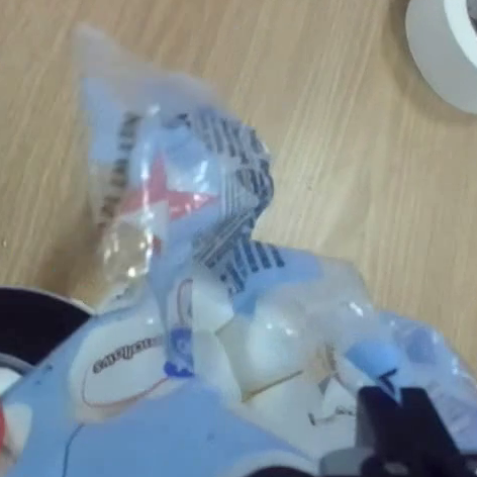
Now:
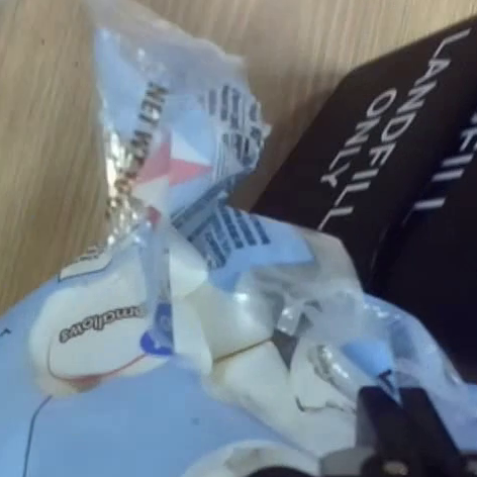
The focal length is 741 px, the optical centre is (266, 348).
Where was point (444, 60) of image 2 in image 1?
out of view
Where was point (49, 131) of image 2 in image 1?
out of view
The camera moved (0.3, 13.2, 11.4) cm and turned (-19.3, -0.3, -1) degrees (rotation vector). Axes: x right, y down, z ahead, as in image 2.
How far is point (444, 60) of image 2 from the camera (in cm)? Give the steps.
Match in image 1: out of view, so can't triangulate
Depth by eye ≈ 31.2 cm
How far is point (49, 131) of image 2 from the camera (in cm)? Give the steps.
Match in image 1: out of view, so can't triangulate
Depth by eye ≈ 36.4 cm
